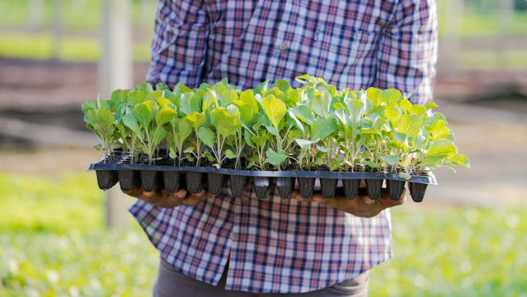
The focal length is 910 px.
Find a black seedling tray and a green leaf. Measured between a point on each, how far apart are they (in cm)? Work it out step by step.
Black seedling tray: pixel (259, 180), depth ≈ 140.3 cm
Green leaf: pixel (274, 110), depth ≈ 136.7 cm
Difference in the image plane ≈ 10.9 cm
Depth difference = 140.3 − 136.7 = 3.6 cm
Distance = √(difference in the image plane² + depth difference²) = √(10.9² + 3.6²) = 11.5 cm
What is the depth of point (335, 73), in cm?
165.0
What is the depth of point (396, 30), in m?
1.619
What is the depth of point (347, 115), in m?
1.375
